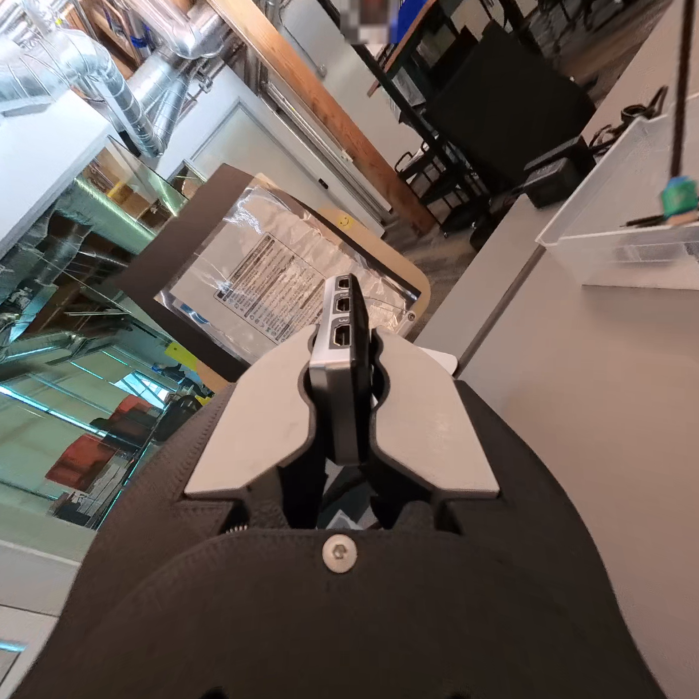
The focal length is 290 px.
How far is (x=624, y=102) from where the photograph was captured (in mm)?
660

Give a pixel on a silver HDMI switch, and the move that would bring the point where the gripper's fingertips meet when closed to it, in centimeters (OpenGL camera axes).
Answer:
(340,336), offset (-0.2, -0.4, 4.7)

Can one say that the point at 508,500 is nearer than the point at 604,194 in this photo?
Yes

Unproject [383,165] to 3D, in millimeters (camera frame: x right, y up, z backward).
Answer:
(319, 1741, -2774)

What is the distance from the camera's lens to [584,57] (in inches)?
109.32

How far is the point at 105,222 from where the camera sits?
3.657m

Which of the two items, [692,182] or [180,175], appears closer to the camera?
[692,182]

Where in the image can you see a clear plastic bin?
(624, 242)

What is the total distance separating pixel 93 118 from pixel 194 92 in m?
1.742

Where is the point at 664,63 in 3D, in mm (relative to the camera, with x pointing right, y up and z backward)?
(680, 618, -633)

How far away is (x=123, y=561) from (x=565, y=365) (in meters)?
0.444

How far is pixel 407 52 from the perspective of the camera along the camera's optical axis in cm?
190.2

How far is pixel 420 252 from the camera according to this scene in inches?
116.65

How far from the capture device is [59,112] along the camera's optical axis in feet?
6.406

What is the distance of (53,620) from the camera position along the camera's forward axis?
2.208 meters

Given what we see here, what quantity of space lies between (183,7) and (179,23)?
1.710 feet

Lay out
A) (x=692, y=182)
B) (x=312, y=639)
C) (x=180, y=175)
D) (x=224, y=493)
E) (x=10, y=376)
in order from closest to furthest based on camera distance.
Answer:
1. (x=312, y=639)
2. (x=224, y=493)
3. (x=692, y=182)
4. (x=180, y=175)
5. (x=10, y=376)

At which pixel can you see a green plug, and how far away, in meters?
(679, 198), 0.237 meters

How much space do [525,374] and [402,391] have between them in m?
0.386

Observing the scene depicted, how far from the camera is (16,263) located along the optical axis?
2.696 meters
